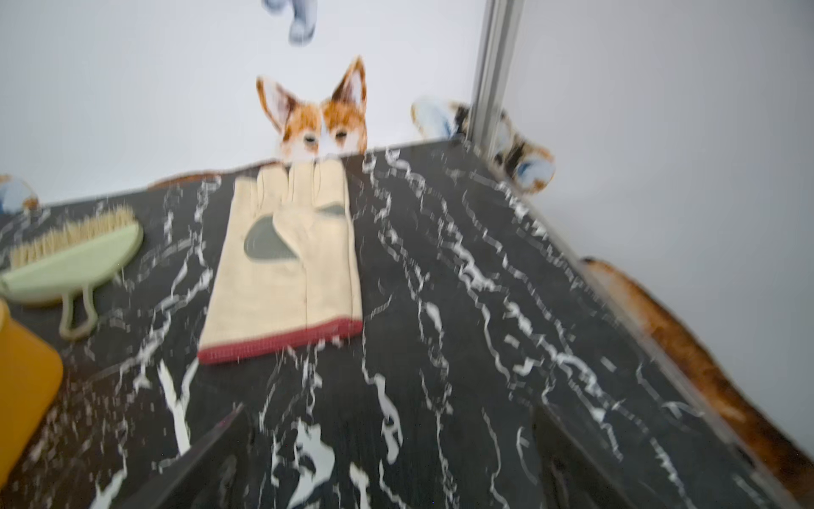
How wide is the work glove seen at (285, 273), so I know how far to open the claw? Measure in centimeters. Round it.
Roughly 13 cm.
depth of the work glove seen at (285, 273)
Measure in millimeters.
Roughly 272 mm.
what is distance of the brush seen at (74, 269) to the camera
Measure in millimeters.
Roughly 285 mm.
